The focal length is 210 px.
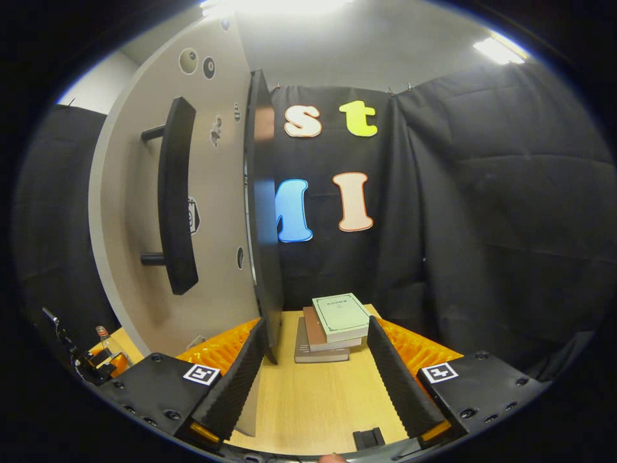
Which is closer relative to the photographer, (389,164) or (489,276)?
(489,276)

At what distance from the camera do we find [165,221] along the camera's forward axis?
0.09m

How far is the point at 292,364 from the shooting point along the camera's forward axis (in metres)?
0.47

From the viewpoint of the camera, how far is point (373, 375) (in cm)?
38.5

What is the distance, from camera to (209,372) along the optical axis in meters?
0.06

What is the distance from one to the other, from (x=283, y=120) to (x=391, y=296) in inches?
40.74

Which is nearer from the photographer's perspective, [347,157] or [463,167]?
[463,167]

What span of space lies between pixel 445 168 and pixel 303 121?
66.0 centimetres

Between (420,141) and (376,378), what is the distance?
100.5 centimetres

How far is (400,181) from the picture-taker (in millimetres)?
802

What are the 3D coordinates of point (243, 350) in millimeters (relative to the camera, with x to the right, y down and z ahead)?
(-37, 74, 93)

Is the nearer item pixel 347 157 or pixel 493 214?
pixel 493 214

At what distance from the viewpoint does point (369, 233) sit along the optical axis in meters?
0.85

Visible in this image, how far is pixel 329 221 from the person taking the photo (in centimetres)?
83.9

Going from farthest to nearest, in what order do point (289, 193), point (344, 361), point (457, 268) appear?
point (289, 193) → point (457, 268) → point (344, 361)

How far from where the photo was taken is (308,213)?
0.83m

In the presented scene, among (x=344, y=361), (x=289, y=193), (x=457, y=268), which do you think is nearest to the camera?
(x=344, y=361)

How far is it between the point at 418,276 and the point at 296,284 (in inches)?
20.78

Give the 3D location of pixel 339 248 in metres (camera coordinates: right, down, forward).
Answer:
(0.127, 0.081, 0.847)

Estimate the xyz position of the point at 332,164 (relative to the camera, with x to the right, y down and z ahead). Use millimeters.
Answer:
(101, -323, 834)

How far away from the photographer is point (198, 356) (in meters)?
0.08

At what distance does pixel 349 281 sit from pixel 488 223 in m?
0.63

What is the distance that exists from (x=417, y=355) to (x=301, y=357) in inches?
20.60
